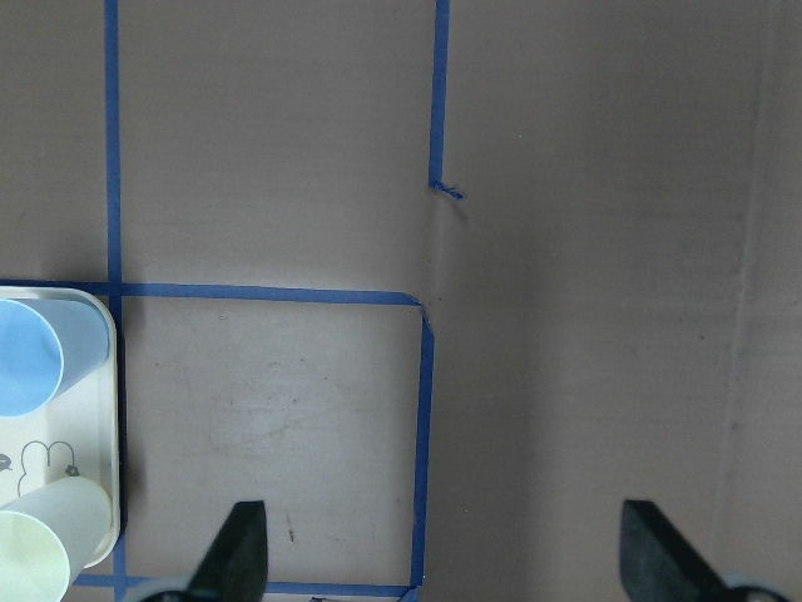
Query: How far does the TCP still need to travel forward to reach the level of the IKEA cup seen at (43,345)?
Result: Something like 281 mm.
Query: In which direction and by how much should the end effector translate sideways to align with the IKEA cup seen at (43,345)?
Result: Looks like 290 mm left.
